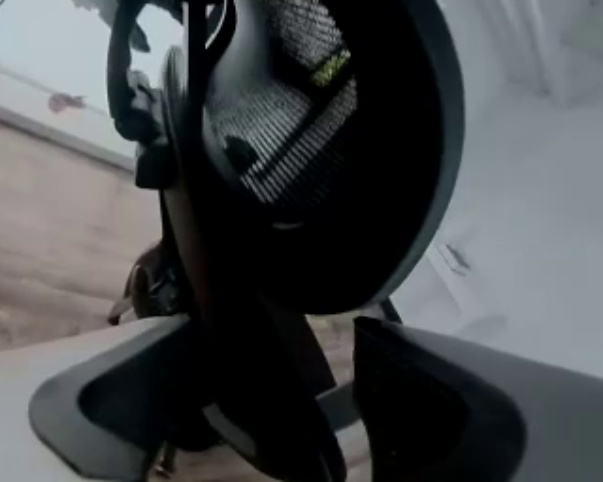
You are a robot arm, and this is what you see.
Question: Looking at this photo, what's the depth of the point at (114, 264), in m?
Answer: 1.042

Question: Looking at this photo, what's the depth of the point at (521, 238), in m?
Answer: 1.798

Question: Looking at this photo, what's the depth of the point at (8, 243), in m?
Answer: 0.748

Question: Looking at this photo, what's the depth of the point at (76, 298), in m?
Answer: 0.858

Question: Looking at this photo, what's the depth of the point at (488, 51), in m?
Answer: 1.597

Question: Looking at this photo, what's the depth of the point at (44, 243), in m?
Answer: 0.862

